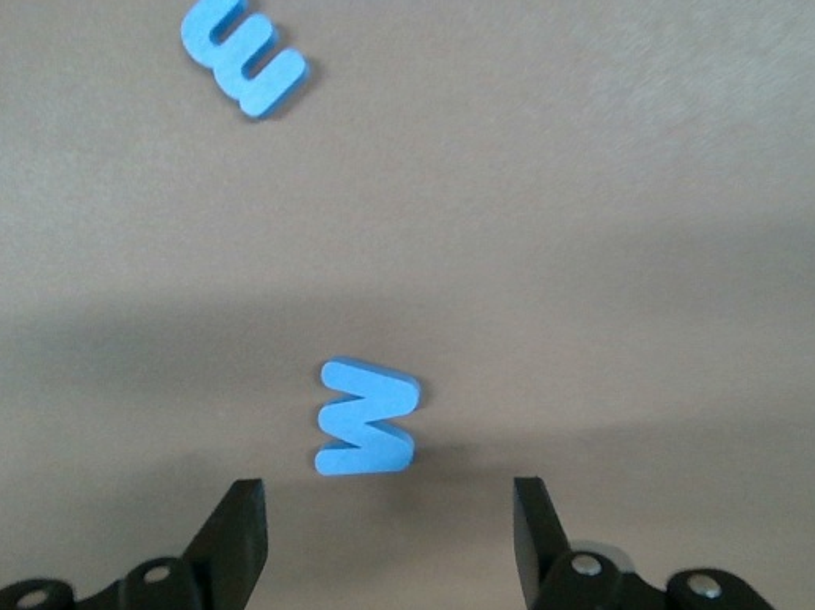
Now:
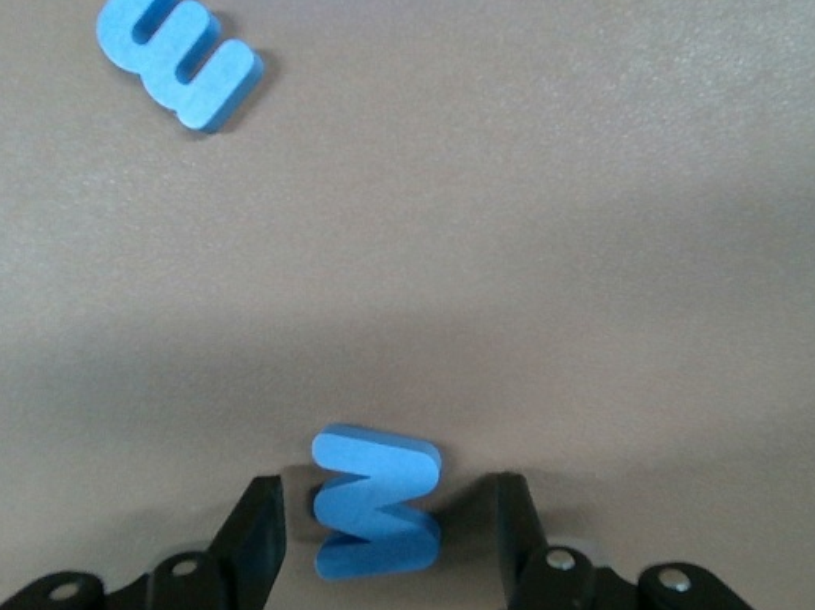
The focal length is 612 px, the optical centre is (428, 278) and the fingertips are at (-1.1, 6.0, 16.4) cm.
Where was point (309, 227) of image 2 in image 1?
[333, 201]
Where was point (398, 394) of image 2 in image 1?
[391, 337]
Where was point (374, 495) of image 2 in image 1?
[365, 412]
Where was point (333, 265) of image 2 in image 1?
[349, 232]
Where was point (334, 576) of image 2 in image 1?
[330, 472]
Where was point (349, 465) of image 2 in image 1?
[348, 387]
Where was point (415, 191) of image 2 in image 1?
[419, 181]
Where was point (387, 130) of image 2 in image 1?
[402, 131]
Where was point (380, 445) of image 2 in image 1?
[375, 374]
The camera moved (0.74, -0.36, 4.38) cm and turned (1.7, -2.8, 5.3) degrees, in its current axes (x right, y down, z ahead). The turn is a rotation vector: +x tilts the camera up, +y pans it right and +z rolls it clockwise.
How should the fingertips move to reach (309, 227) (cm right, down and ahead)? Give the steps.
Match in image 1: (333, 201)
Lens distortion: small
Without the rotation = (333, 201) rotated by (-1.7, 2.8, -5.3) degrees = (358, 227)
Shift in x = 358 − 309 = 49 px
Pixels from centre = 358 − 428 = -70 px
Depth = (focal length × move right − pixels from centre × move ahead) / shift = (612 × 0.74 − (-70) × 4.38) / 49 = (452.88 − (-306.6)) / 49 = 759.48 / 49 = 15.5 cm
Right of the camera = (x − centre x) × depth / focal length = (309 − 428) × 15.5 / 612 = -3.0 cm
Down from the camera = (y − centre y) × depth / focal length = (227 − 278) × 15.5 / 612 = -1.3 cm
Offset = (right, down, depth) − fingertips = (-3.0, -1.3, 15.5) − (-1.1, 6.0, 16.4) = (-1.9, -7.3, -0.9) cm
Between the fingers? no
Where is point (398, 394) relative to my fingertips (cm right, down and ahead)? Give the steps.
Match in image 1: (391, 337)
Lens distortion: small
Without the rotation = (391, 337) rotated by (-1.7, 2.8, -5.3) degrees = (427, 357)
Shift in y = 357 − 394 = -37 px
Pixels from centre = 357 − 278 = 79 px
Depth = (focal length × move down − pixels from centre × move ahead) / shift = (612 × (-0.36) − 79 × 4.38) / (-37) = (-220.32 − 346.02) / (-37) = -566.34 / (-37) = 15.3 cm
Right of the camera = (x − centre x) × depth / focal length = (398 − 428) × 15.3 / 612 = -0.8 cm
Down from the camera = (y − centre y) × depth / focal length = (394 − 278) × 15.3 / 612 = 2.9 cm
Offset = (right, down, depth) − fingertips = (-0.8, 2.9, 15.3) − (-1.1, 6.0, 16.4) = (0.3, -3.1, -1.1) cm
Between the fingers? no
